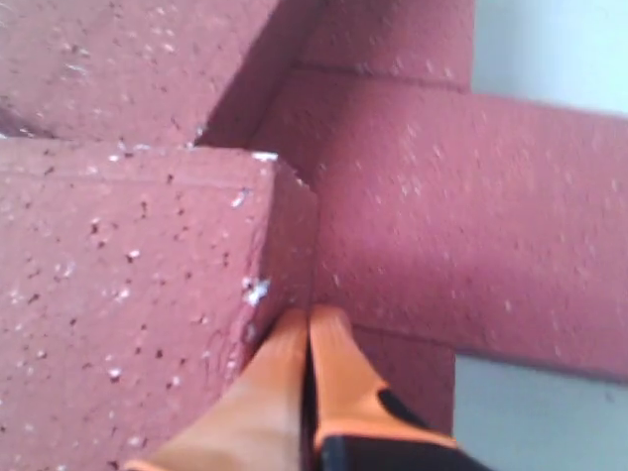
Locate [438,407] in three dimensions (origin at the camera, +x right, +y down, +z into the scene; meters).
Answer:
(0.050, 0.069, 0.201)

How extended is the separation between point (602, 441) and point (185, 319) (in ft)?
0.77

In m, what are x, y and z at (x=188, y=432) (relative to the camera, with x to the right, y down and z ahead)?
(-0.017, 0.027, 0.068)

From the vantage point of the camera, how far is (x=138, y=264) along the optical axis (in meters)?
0.11

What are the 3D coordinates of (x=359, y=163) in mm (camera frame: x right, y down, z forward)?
(21, -33, 223)

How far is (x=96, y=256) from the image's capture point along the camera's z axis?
10.8 centimetres

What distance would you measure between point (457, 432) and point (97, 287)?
200 mm

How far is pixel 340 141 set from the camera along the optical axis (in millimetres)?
226

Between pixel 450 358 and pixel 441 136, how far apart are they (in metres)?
0.10

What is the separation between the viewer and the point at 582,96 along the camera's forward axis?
0.28 metres

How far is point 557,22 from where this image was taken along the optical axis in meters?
0.30

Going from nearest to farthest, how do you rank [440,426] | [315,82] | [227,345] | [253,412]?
[253,412] < [227,345] < [440,426] < [315,82]

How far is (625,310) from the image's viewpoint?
0.684ft

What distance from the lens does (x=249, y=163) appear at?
0.11 meters

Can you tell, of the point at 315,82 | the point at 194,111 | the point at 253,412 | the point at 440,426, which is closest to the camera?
the point at 253,412

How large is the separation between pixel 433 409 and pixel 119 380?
5.38 inches

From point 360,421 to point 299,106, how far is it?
18.1 centimetres

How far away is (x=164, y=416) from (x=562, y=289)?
174 millimetres

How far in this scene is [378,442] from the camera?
67 mm

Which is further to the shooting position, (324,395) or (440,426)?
(440,426)

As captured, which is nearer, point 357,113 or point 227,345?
point 227,345

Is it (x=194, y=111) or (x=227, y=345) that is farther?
(x=194, y=111)

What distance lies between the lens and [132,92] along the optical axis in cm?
17.5
